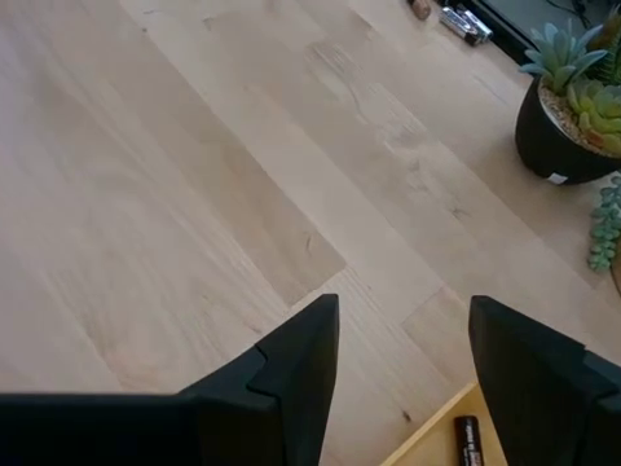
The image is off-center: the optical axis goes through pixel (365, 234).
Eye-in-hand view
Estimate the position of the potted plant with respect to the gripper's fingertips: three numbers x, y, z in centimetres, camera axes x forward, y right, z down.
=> 20.1, 17.3, -14.1
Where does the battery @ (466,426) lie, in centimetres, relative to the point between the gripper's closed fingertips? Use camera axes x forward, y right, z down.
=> 12.1, 4.5, 8.7
